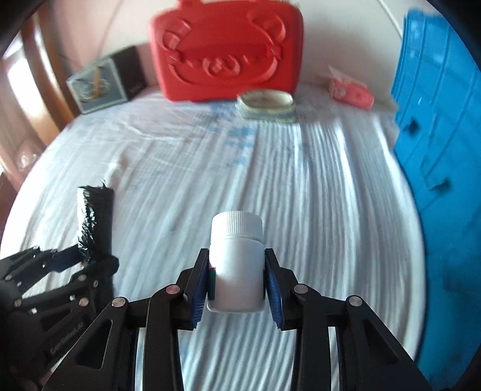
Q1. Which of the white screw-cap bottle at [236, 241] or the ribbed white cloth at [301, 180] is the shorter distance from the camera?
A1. The white screw-cap bottle

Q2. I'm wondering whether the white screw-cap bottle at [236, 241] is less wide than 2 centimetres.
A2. No

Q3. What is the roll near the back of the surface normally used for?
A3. Sticking or sealing things

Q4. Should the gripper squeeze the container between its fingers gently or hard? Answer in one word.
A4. Gently

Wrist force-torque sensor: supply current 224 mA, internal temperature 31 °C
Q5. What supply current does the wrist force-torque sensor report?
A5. 224 mA

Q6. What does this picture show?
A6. Black gripper fingers are at a white capped bottle over a pale striped cloth, with a red object, a roll of tape and other items further back and something blue on the right.

